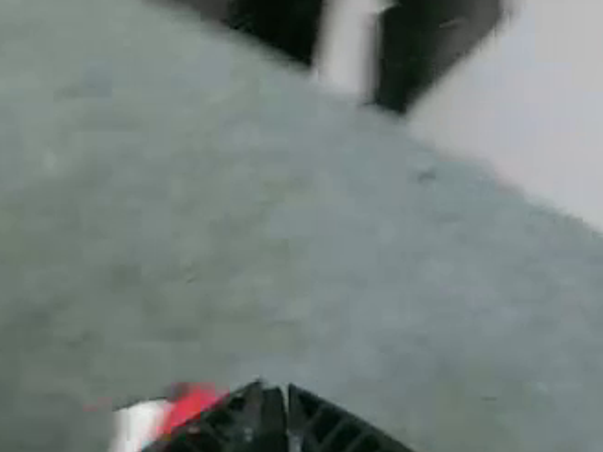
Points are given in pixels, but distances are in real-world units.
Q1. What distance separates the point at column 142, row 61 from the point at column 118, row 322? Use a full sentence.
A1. Taking depth into account, the point at column 142, row 61 and the point at column 118, row 322 are 131 mm apart.

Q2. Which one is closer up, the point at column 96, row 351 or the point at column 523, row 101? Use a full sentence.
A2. When the point at column 96, row 351 and the point at column 523, row 101 are compared by distance to the camera, the closer is the point at column 96, row 351.

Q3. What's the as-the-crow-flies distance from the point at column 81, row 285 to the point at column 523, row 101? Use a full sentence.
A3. distance from the point at column 81, row 285 to the point at column 523, row 101 is roughly 571 mm

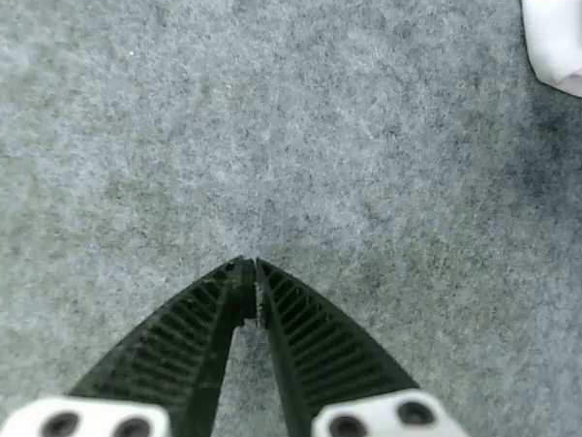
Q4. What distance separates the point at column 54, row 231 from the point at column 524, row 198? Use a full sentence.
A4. Taking depth into account, the point at column 54, row 231 and the point at column 524, row 198 are 153 mm apart.

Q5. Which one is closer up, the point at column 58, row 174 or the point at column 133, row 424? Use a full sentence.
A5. When the point at column 58, row 174 and the point at column 133, row 424 are compared by distance to the camera, the closer is the point at column 133, row 424.

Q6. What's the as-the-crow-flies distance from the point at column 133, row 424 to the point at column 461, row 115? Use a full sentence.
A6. distance from the point at column 133, row 424 to the point at column 461, row 115 is roughly 135 mm

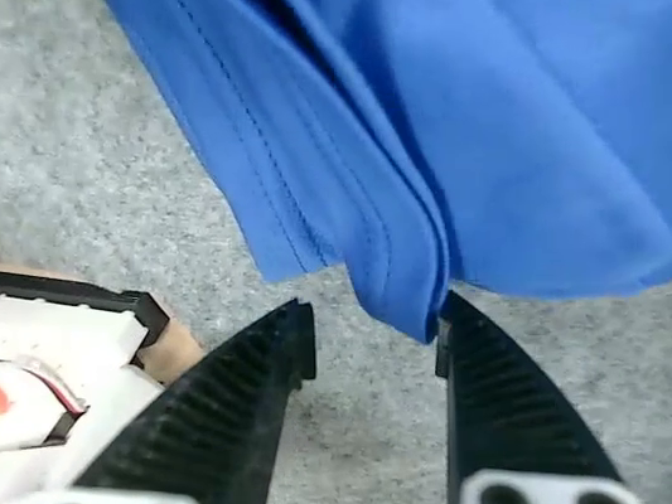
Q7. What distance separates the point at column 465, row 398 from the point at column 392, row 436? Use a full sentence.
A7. Taking depth into account, the point at column 465, row 398 and the point at column 392, row 436 are 117 mm apart.

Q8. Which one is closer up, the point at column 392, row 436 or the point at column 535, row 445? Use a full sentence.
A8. When the point at column 392, row 436 and the point at column 535, row 445 are compared by distance to the camera, the closer is the point at column 535, row 445.

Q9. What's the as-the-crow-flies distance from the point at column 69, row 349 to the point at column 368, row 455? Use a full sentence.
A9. distance from the point at column 69, row 349 to the point at column 368, row 455 is roughly 112 mm

